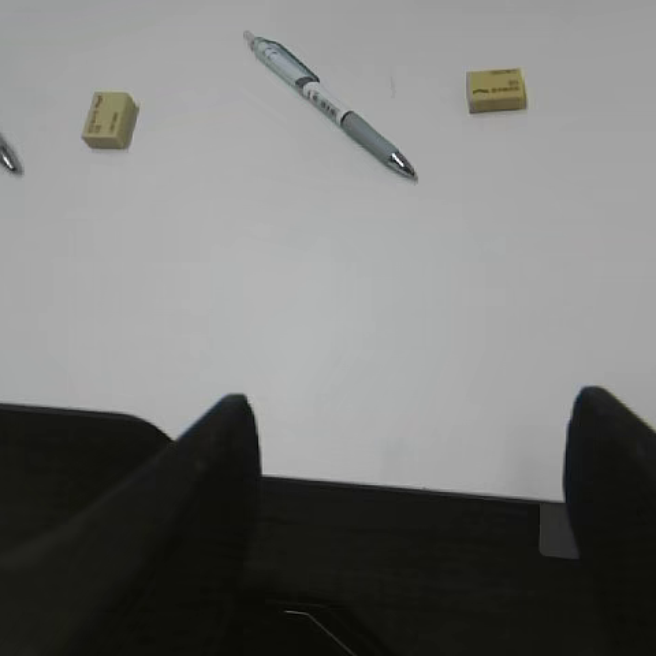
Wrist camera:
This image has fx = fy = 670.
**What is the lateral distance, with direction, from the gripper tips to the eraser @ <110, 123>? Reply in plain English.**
Maybe 16.9 centimeters left.

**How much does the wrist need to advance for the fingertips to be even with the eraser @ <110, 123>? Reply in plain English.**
Approx. 30.1 centimeters.

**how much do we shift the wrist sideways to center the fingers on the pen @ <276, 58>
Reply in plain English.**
7.6 centimeters left or so.

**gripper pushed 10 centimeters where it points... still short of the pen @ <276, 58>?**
yes

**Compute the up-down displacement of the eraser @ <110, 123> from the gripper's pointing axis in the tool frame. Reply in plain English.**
Offset is 0.6 centimeters up.

